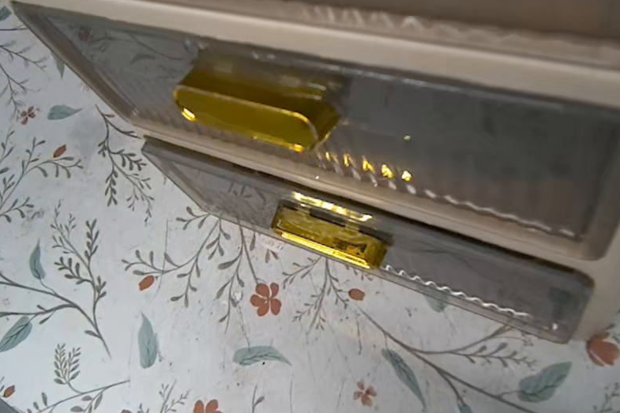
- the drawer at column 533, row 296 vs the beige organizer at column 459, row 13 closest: the beige organizer
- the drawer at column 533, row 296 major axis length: 20.3 centimeters
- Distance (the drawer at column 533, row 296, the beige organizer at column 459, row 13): 11.7 centimeters
